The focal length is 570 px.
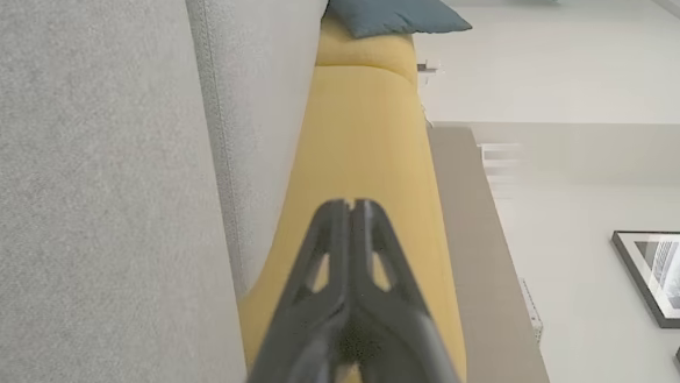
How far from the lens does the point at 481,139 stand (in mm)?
2137

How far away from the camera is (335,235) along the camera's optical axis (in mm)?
95

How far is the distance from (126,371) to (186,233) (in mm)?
110

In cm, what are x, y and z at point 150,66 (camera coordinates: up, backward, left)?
(7.2, -32.4, 10.8)

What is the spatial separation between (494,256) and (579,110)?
1.00 meters

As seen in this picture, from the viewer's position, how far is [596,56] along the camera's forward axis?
2657 millimetres

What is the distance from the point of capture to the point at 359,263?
0.09m

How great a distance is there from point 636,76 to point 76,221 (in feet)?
8.81

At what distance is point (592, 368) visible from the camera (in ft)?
5.00

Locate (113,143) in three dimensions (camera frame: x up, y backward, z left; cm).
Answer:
(2.3, -27.8, 11.1)

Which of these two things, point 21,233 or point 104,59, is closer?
point 21,233

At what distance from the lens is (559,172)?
2.21 m

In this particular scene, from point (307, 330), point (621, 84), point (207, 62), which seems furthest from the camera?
point (621, 84)

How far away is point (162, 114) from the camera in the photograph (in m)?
0.34

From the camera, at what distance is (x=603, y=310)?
170.2 centimetres

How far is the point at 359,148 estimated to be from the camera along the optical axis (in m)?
1.33

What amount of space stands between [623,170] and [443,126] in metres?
0.75

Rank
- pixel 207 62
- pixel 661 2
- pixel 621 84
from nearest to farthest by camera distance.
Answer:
1. pixel 207 62
2. pixel 621 84
3. pixel 661 2

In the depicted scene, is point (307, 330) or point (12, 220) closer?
point (307, 330)

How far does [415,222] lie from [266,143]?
1.378 feet

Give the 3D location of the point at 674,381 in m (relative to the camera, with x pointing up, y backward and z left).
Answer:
(-0.498, -1.482, -0.878)

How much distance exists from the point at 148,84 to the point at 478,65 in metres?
2.42

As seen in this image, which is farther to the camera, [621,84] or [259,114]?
[621,84]
